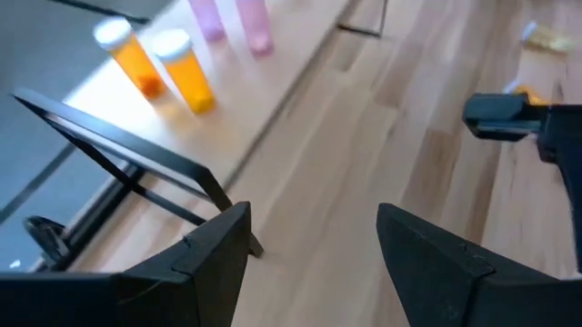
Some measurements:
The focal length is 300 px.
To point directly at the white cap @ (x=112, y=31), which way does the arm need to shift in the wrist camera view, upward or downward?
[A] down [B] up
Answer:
[B] up
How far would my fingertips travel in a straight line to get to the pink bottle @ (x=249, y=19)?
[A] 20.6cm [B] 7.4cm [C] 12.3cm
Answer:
[A] 20.6cm
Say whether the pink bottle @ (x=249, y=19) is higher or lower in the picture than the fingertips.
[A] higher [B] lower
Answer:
[A] higher
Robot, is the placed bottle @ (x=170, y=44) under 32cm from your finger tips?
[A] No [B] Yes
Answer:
[B] Yes
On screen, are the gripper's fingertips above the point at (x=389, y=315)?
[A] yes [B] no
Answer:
[A] yes
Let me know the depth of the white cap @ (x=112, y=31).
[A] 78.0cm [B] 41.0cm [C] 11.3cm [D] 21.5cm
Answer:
[D] 21.5cm
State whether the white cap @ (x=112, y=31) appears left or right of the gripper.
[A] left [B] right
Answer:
[A] left
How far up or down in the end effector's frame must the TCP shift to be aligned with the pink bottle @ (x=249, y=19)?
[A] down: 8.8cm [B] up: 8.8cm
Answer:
[B] up: 8.8cm
